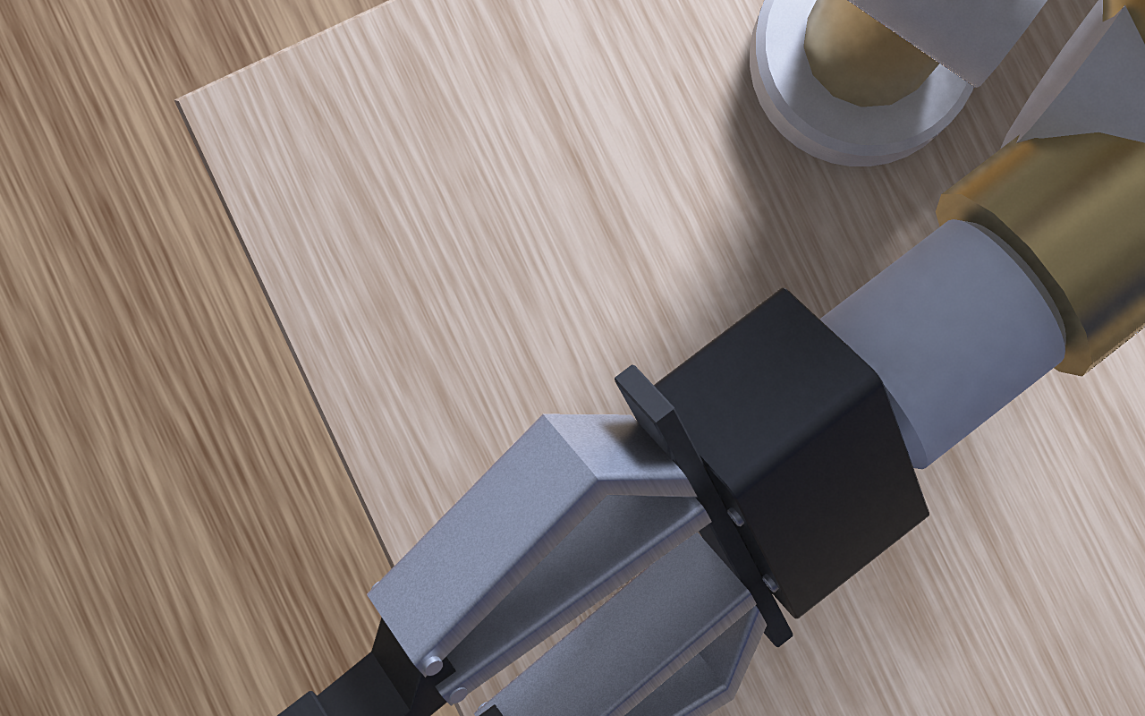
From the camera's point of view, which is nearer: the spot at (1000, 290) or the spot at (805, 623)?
the spot at (1000, 290)
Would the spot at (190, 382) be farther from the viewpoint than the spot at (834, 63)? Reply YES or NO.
YES
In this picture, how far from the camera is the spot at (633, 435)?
around 0.426 m
